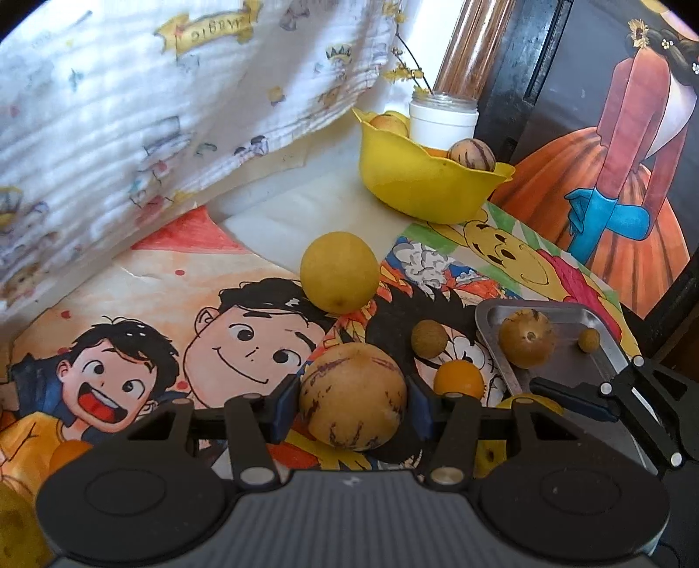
Operator: Tell me the distance from the viewpoint to the small brown fruit at column 429, row 339. In metres, please. Number only.
Robot: 0.216
Operator: Which of these is closer to the viewer: the white jar at column 444, row 120 or the round yellow fruit at column 339, row 273?
Robot: round yellow fruit
Operator: Which is more close to camera, the small orange at column 459, row 378 or the yellow bowl at column 420, row 184?
Robot: small orange
Operator: What's the depth of the metal tray at column 603, row 363 in this frame, in metres? Number only.
Robot: 0.274
